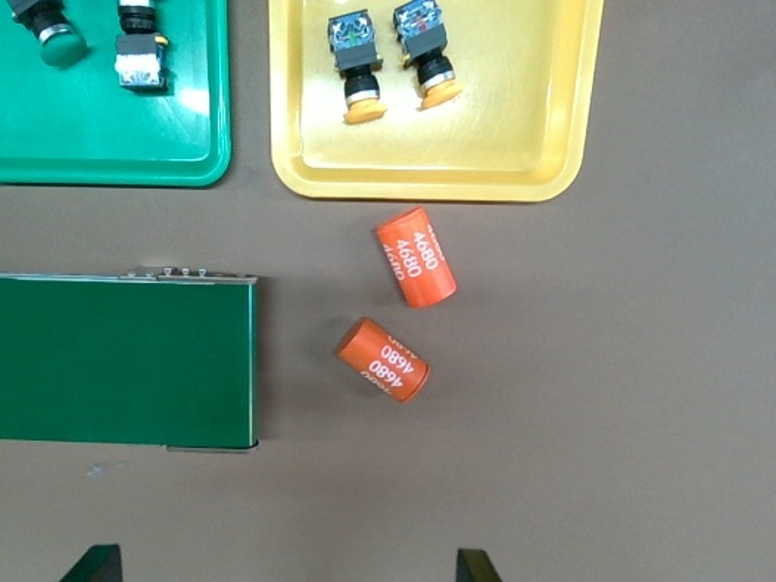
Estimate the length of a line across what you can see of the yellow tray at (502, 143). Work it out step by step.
Actual span ~ 26.6 cm
Opposite edges: (271, 100), (589, 100)
Apparent span = 589 - 271 = 318 px
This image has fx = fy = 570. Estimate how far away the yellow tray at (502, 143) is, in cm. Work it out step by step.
Depth = focal length * actual span / apparent span = 570 * 26.6 / 318 = 47.7 cm
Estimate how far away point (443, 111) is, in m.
0.50
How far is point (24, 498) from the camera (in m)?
0.62
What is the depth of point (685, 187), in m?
0.51
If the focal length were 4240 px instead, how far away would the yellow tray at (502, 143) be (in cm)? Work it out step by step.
Depth = focal length * actual span / apparent span = 4240 * 26.6 / 318 = 354.7 cm
